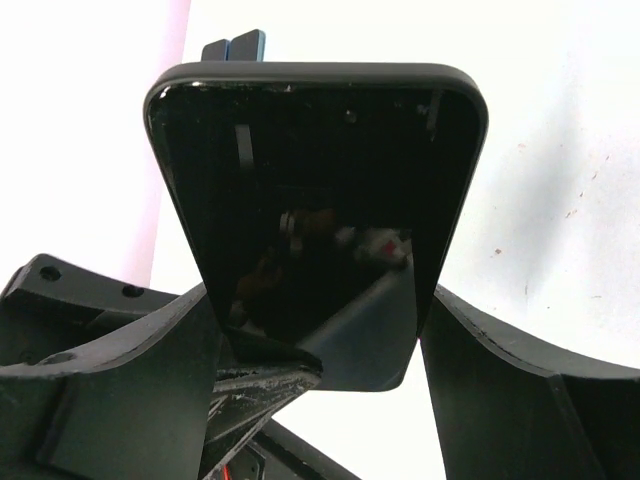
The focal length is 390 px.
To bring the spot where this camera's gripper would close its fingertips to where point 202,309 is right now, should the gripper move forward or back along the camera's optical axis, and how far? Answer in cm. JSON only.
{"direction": "back", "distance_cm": 3.2}

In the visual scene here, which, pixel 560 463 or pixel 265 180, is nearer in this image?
pixel 560 463

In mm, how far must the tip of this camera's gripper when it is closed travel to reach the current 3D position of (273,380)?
41

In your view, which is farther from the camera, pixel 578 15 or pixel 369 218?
pixel 578 15

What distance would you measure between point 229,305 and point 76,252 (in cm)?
64.9

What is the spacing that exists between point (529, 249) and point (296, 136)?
27.8 centimetres

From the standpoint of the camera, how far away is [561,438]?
60 millimetres

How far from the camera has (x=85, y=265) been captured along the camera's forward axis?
66.3cm

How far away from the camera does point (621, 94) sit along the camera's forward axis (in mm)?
272

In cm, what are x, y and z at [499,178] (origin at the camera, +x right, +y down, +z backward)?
(14.5, -5.4, -32.1)

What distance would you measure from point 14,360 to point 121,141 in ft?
2.036

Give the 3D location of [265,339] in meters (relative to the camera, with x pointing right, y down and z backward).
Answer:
(-0.021, 0.035, -0.141)

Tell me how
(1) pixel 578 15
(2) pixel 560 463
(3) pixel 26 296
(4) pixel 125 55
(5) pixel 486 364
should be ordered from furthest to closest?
(4) pixel 125 55 → (1) pixel 578 15 → (3) pixel 26 296 → (5) pixel 486 364 → (2) pixel 560 463

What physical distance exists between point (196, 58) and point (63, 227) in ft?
1.166

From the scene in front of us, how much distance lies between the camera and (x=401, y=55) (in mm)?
392

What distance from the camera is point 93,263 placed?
0.672 metres

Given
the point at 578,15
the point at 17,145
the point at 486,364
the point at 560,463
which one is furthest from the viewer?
the point at 17,145

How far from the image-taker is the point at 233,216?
99 mm

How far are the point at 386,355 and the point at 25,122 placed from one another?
0.669 metres

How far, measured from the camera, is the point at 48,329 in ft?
0.530

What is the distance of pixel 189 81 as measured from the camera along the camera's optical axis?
0.242 ft

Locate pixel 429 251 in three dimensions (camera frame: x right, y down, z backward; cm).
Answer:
(2.8, 0.2, -10.5)

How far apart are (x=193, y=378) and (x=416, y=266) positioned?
70 mm

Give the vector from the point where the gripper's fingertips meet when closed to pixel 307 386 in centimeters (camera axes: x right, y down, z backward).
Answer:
(-0.6, 4.2, -1.0)

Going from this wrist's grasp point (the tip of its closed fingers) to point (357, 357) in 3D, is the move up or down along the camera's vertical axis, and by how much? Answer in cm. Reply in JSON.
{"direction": "down", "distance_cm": 2.7}

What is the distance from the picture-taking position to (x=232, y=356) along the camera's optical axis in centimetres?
15.0

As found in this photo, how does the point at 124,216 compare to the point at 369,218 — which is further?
the point at 124,216
